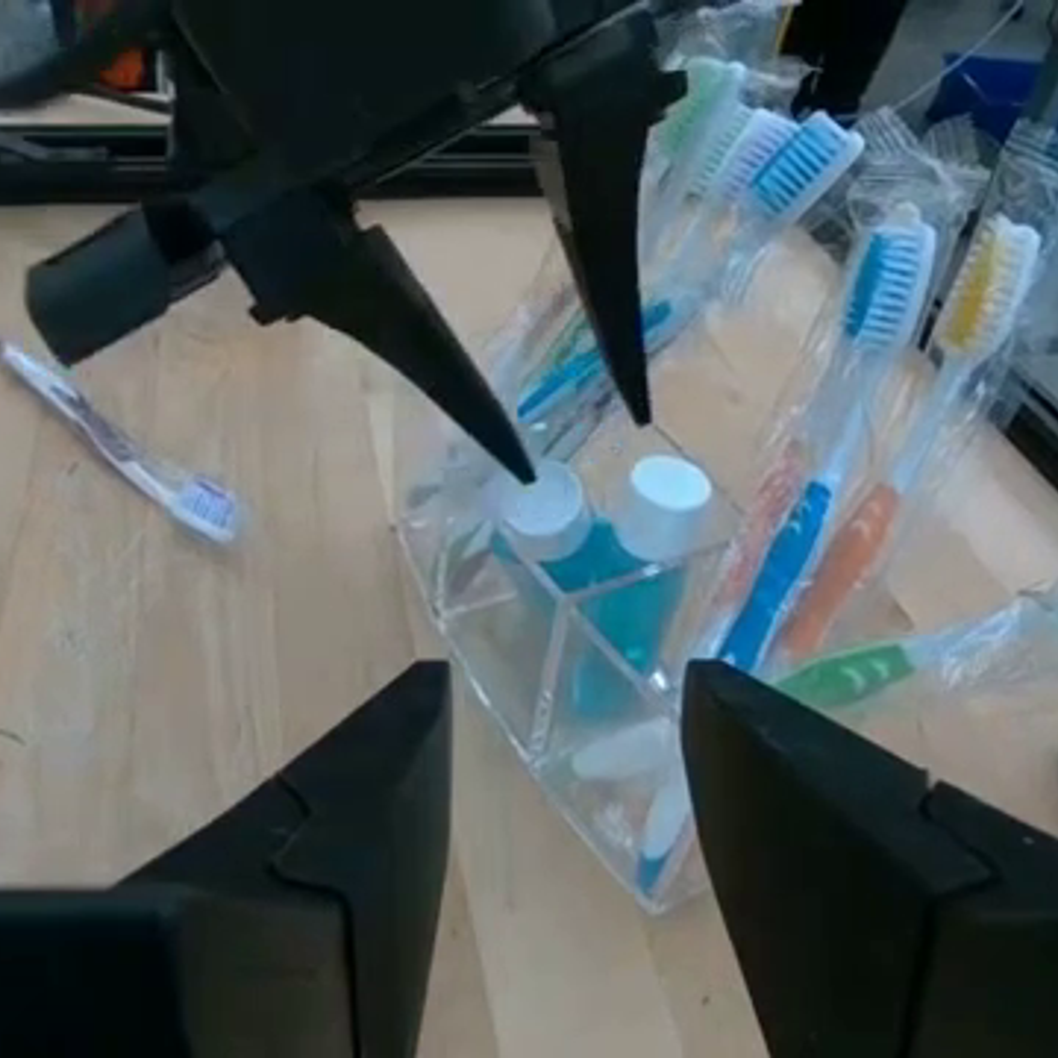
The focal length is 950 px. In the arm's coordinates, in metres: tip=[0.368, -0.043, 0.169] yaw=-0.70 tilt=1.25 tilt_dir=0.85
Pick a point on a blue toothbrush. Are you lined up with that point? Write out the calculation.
Blue toothbrush: at (891, 274)
Going straight down, the gripper lands: below the image
Offset right in the image ~ 0.089 m
Offset up in the image ~ 0.139 m
Image right, in the arm's axes = (cos(yaw), sin(yaw)) = (cos(-0.70), sin(-0.70)) = (0.765, -0.644)
Image up, in the arm's axes = (-sin(yaw), cos(yaw)) = (0.644, 0.765)
Move = offset right * image right + offset up * image up = 0.089 * (0.765, -0.644) + 0.139 * (0.644, 0.765) = (0.158, 0.049) m
New position = tip + move = (0.368, -0.043) + (0.158, 0.049) = (0.526, 0.006) m
Length of the move = sqrt(0.158**2 + 0.049**2) = 0.165 m
Lined up (within 0.02 m)? 0.165 >= 0.02, so no
